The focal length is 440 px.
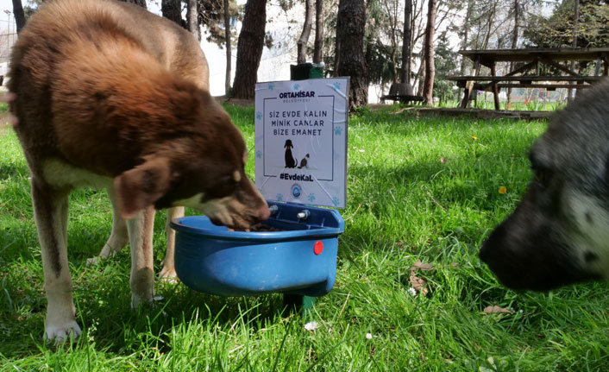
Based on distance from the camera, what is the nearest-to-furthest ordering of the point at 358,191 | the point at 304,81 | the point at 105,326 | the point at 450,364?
1. the point at 450,364
2. the point at 105,326
3. the point at 304,81
4. the point at 358,191

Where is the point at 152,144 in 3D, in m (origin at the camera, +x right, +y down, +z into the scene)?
(-0.64, -0.17, 1.86)

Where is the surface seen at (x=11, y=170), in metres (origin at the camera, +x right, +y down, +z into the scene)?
(-3.61, -0.19, 5.44)

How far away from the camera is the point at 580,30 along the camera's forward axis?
19.7 meters

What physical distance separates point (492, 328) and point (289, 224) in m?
1.31

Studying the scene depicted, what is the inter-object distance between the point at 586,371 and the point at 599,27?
2364cm

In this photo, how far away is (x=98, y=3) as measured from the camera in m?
2.48

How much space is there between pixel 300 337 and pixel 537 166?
1310 millimetres

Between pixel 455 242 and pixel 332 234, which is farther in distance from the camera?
pixel 455 242

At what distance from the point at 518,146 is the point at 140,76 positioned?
4624 mm

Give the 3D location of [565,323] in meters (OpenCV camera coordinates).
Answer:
(1.33, 0.70, 2.24)

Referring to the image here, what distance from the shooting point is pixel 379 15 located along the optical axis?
26297 mm

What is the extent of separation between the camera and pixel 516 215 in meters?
1.75

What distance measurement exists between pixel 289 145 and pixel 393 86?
15230 mm

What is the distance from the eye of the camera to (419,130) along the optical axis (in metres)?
6.71

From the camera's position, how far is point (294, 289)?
7.32 ft

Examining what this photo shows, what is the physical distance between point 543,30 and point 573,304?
27638 mm

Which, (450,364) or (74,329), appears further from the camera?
(74,329)

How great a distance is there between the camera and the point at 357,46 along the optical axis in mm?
8797

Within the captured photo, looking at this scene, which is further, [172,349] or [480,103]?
[480,103]

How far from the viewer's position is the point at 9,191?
457 cm

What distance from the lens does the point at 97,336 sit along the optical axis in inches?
90.4

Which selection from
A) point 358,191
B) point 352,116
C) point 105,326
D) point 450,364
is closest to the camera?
point 450,364
